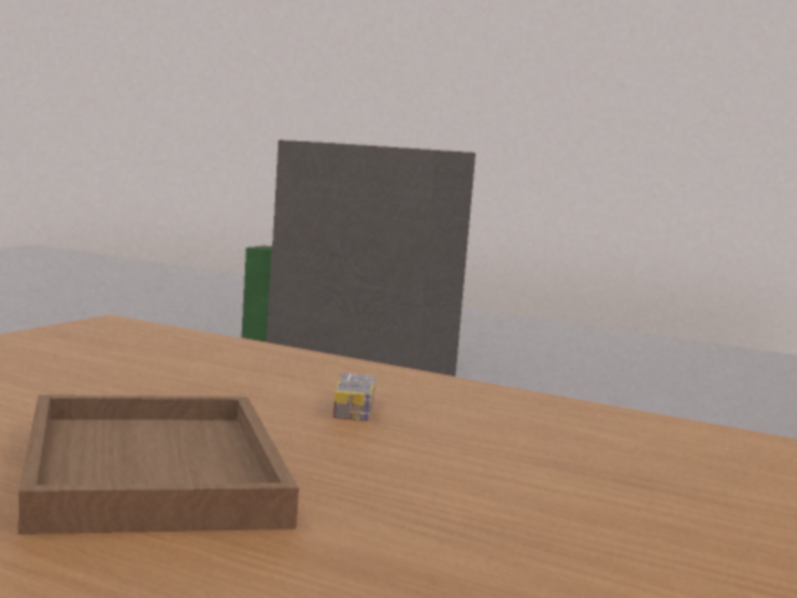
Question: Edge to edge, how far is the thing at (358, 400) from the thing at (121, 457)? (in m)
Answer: 0.06 meters

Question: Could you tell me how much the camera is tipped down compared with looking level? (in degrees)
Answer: 9°

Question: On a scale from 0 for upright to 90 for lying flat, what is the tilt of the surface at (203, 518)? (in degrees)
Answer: 0°

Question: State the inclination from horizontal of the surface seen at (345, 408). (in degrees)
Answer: 90°

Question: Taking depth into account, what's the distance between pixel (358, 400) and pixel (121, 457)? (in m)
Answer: 0.16 meters

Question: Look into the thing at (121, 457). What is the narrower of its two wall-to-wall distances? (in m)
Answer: 0.10 meters

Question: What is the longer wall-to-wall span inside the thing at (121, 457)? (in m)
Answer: 0.14 meters

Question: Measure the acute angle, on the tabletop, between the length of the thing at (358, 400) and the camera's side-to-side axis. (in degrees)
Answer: 88°

